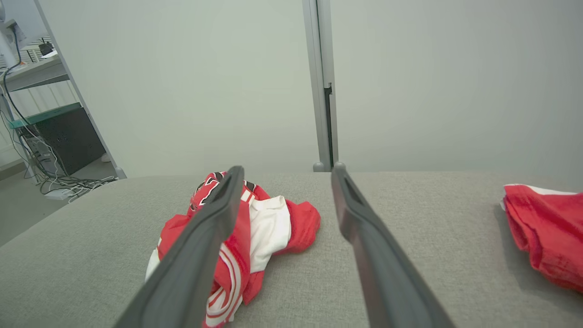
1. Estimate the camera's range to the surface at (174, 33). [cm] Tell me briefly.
The surface at (174, 33) lies at roughly 68.6cm from the camera.
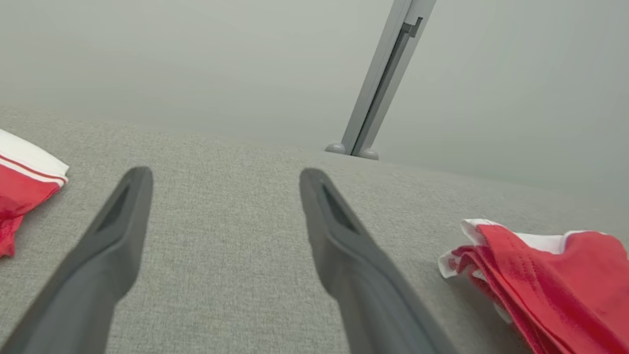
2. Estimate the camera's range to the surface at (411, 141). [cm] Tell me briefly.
The surface at (411, 141) lies at roughly 82.9cm from the camera.
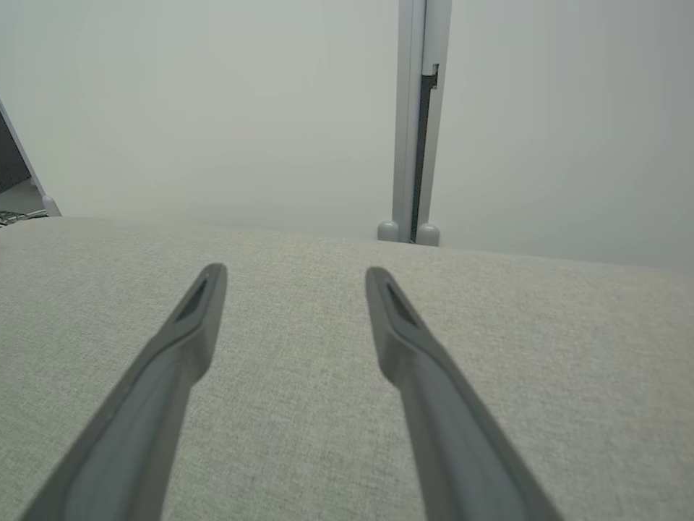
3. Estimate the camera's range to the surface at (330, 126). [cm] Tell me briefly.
The surface at (330, 126) lies at roughly 59.9cm from the camera.
